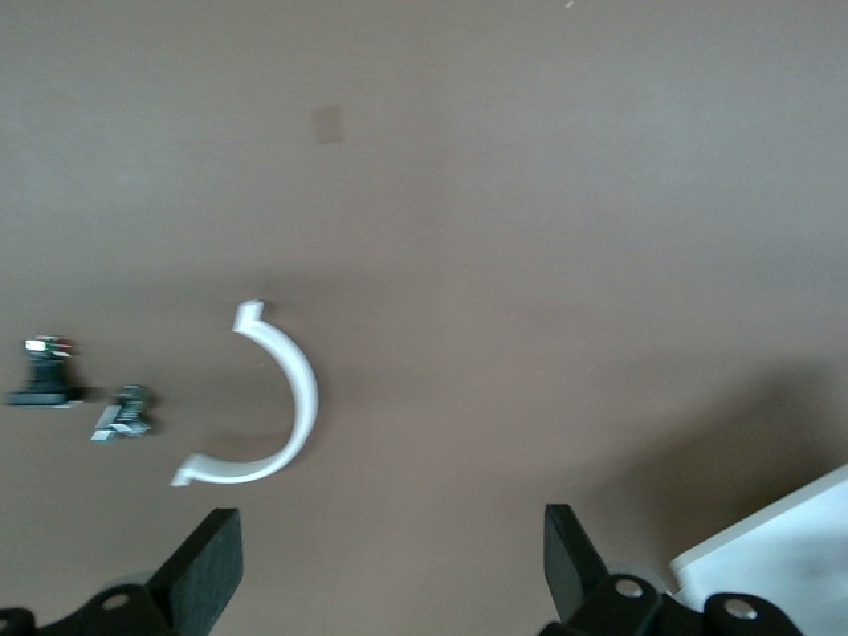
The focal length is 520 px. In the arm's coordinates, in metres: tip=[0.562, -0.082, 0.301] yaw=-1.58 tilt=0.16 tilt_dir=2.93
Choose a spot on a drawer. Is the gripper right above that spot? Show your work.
Drawer: pixel (782, 542)
Going straight down, the gripper lands at: (426, 312)
Offset right in the image ~ 0.247 m
Offset up in the image ~ -0.135 m
Image right, in the arm's axes = (cos(yaw), sin(yaw)) = (cos(-1.58), sin(-1.58)) = (-0.009, -1.000)
Image up, in the arm's axes = (-sin(yaw), cos(yaw)) = (1.000, -0.009)
Move = offset right * image right + offset up * image up = 0.247 * (-0.009, -1.000) + (-0.135) * (1.000, -0.009) = (-0.137, -0.246) m
Goal = tip + move = (0.562, -0.082) + (-0.137, -0.246) = (0.425, -0.328) m
Length of the move = sqrt((-0.137)**2 + (-0.246)**2) = 0.282 m
Lined up (within 0.02 m)? 0.282 >= 0.02, so no
